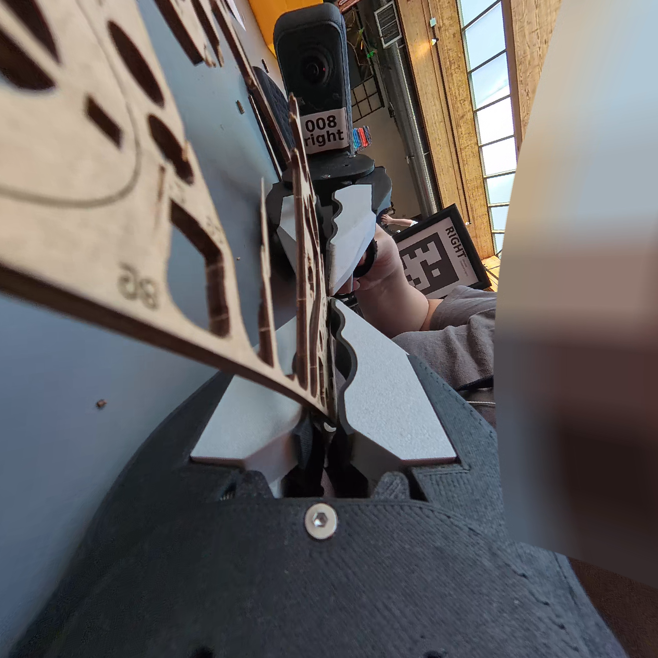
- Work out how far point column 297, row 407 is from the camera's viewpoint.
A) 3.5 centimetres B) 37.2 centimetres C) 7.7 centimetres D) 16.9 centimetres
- C)
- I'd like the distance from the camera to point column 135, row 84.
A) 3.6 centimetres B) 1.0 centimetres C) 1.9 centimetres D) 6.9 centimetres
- A)
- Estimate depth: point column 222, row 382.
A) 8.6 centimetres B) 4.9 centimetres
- A)
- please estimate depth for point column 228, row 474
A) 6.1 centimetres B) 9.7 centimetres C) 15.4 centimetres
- A)
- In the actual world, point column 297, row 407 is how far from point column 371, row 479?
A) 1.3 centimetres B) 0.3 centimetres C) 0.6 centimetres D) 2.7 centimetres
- D)
